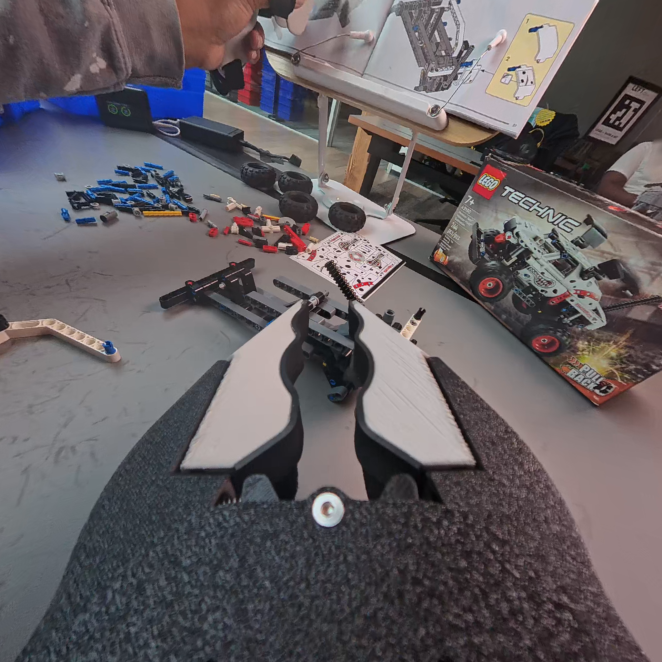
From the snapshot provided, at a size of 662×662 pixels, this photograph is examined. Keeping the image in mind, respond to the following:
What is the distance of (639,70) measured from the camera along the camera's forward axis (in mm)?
2252

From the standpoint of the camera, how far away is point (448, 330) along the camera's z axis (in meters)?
0.308

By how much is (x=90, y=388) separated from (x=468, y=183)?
1766 mm

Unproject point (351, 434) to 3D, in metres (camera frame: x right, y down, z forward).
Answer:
(0.014, 0.072, 0.193)

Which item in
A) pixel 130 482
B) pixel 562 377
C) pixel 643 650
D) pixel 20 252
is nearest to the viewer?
pixel 130 482

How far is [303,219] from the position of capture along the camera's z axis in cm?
39.6

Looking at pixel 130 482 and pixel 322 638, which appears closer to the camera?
pixel 322 638

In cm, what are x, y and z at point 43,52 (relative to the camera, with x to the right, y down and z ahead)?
(-21.0, -20.4, 20.4)

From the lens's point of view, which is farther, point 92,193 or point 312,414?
point 92,193

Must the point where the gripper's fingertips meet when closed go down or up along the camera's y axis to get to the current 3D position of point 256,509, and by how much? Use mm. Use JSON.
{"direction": "down", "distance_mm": 48}

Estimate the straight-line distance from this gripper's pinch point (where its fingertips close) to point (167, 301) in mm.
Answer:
149

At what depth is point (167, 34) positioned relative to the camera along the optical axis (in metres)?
0.246

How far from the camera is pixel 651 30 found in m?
2.149

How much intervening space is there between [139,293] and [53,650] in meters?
0.243

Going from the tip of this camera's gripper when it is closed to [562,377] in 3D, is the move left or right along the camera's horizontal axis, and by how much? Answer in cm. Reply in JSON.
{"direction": "right", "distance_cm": 24.9}

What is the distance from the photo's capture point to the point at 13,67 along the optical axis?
20.0cm

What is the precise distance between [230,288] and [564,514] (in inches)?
9.04

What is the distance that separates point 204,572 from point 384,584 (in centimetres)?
2.8

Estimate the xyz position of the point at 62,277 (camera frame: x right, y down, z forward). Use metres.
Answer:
(-0.219, -0.044, 0.227)

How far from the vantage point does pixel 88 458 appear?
14.7 centimetres

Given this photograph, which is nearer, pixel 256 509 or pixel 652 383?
pixel 256 509

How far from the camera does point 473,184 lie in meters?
0.344

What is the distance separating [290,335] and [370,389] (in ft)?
0.129

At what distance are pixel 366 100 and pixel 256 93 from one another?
5393mm

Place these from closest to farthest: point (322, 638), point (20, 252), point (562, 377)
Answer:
point (322, 638)
point (20, 252)
point (562, 377)

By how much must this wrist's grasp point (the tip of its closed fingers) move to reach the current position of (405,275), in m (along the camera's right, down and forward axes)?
(0.099, -0.060, 0.219)

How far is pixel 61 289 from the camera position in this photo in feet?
0.715
